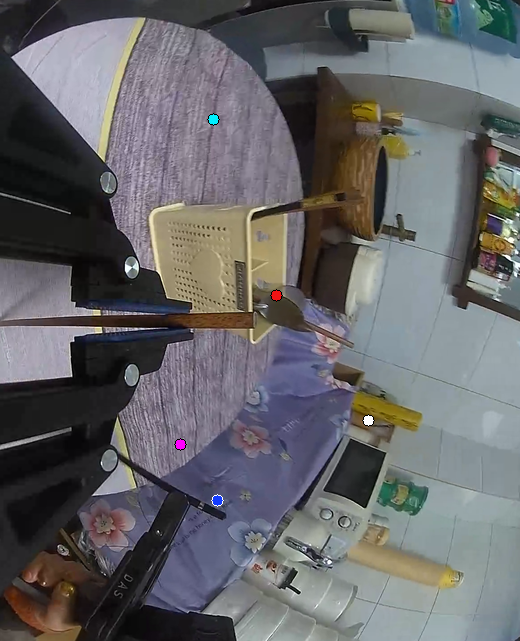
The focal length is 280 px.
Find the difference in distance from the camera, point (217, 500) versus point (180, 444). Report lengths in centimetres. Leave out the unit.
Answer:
18.9
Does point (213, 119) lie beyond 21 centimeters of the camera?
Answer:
yes
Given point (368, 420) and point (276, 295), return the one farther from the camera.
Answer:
point (368, 420)
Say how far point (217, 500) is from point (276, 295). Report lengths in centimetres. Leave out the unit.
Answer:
67.8
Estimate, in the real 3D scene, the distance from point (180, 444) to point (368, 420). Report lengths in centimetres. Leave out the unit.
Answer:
101.5
